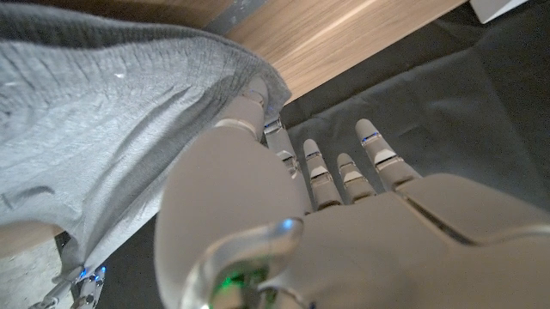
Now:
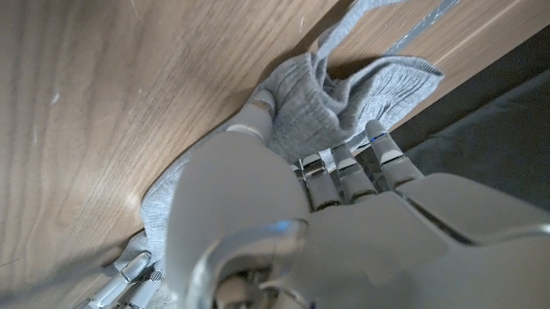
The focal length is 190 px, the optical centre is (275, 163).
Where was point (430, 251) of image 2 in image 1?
on the gripper
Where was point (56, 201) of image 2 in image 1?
out of view
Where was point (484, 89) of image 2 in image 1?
[358, 80]
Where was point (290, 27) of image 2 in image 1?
out of view
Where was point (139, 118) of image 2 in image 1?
out of view
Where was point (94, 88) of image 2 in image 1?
out of view
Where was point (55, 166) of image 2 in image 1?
out of view
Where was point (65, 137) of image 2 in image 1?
out of view
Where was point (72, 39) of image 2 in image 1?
out of view
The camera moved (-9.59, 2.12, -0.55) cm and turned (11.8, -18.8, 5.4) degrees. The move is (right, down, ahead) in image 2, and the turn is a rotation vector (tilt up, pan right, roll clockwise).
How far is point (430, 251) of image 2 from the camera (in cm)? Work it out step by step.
Match in image 1: it moves with the camera, so can't triangulate
Estimated depth ≈ 5.2 cm
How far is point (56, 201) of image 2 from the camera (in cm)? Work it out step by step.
Match in image 1: out of view, so can't triangulate
Estimated depth ≈ 15.2 cm
